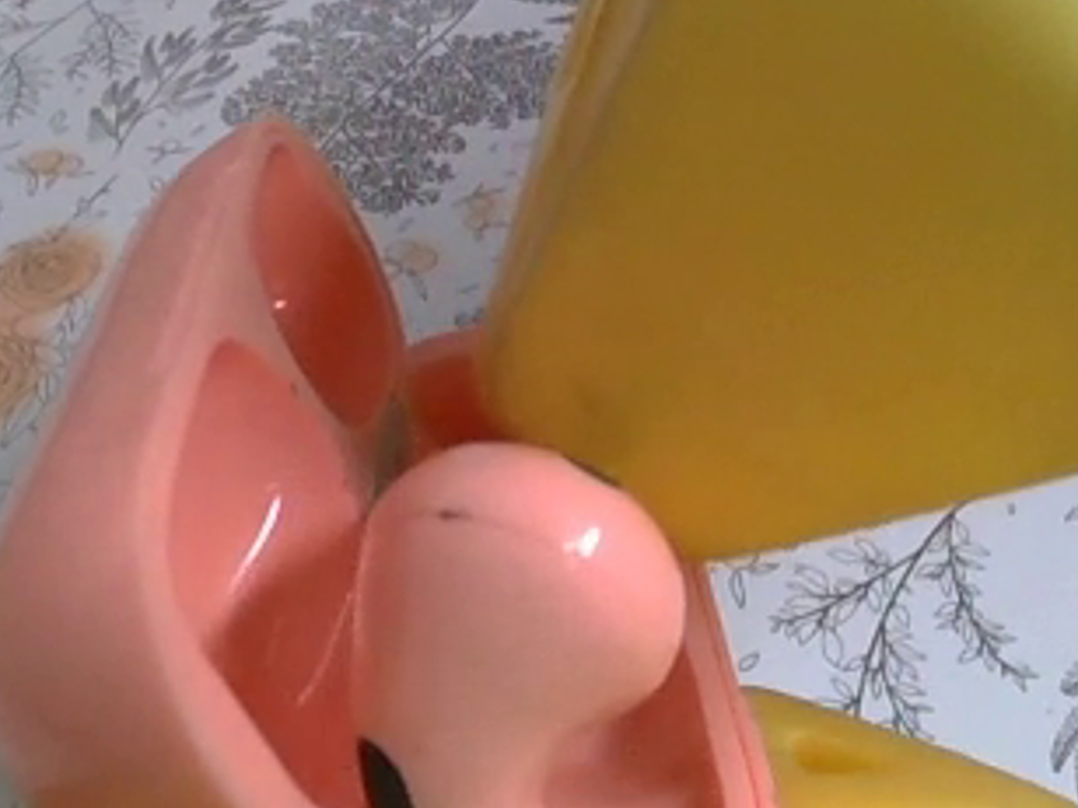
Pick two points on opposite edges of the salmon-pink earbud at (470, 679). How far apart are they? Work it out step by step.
Actual size ≈ 1.3 cm
Edges: (355, 656), (626, 711)
Size in the image = √((626 - 355)² + (711 - 656)²) = 277 px
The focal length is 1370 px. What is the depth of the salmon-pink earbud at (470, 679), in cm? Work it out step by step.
Depth = focal length × actual size / size in the image = 1370 × 1.3 / 277 = 6.4 cm
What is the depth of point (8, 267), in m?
0.367
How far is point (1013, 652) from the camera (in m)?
0.279
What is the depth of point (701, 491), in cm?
6.3
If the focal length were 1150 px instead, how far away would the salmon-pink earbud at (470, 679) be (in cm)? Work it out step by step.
Depth = focal length × actual size / size in the image = 1150 × 1.3 / 277 = 5.4 cm
